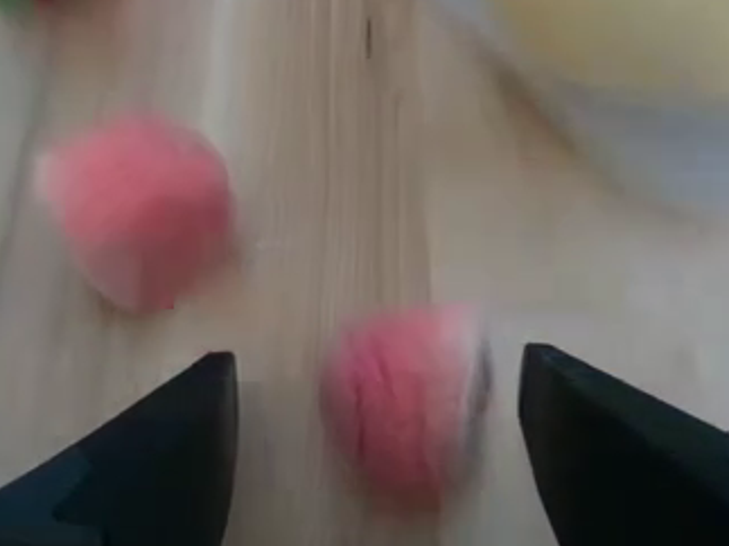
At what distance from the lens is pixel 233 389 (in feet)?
0.326

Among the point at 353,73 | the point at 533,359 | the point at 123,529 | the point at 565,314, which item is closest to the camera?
the point at 123,529

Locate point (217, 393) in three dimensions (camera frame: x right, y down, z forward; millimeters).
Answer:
(-18, 15, 89)

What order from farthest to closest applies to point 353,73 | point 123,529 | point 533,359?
point 353,73 > point 533,359 > point 123,529

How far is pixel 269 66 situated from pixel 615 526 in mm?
109

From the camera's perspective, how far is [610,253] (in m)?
0.138

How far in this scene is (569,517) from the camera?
0.303 ft

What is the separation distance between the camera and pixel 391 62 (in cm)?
15.4

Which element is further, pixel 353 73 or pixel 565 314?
pixel 353 73

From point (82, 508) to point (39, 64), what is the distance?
11.5 cm

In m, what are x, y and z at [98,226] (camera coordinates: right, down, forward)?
(-0.040, -0.007, 0.107)

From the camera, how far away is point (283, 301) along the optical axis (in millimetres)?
127

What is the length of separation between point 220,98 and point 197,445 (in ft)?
0.281

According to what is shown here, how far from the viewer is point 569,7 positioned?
0.122 meters

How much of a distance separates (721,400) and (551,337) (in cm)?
2.9

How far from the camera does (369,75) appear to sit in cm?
15.1

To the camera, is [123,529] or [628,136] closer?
[123,529]

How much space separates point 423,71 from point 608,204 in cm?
4.6

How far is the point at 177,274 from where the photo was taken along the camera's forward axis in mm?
119

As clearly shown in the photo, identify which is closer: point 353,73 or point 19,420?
point 19,420

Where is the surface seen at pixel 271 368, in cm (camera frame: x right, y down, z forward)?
(-1.6, 1.6, 12.1)

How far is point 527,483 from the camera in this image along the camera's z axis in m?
0.117

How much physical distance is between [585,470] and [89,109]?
4.39 inches
